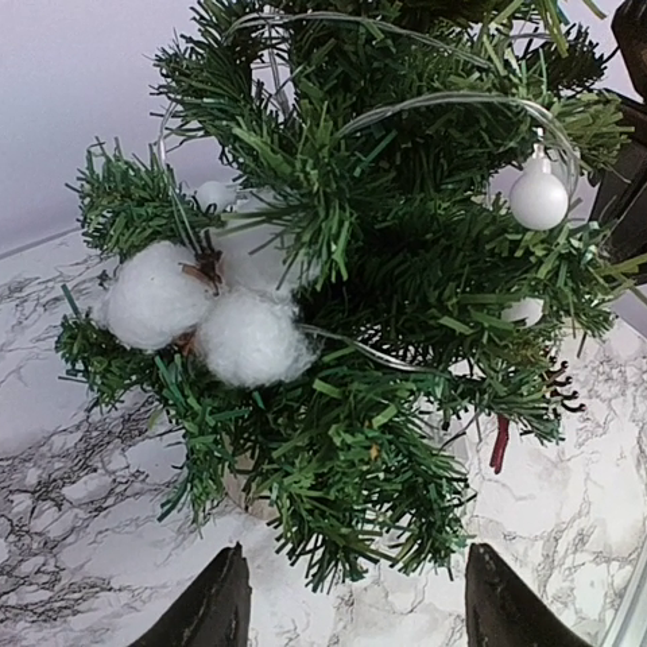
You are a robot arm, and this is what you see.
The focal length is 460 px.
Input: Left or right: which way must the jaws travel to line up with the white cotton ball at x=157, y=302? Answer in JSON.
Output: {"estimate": "left"}
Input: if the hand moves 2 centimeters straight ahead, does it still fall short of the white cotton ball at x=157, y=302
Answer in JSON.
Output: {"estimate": true}
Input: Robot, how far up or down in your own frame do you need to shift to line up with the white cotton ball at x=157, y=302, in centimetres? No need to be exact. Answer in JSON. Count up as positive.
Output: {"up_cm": 5}
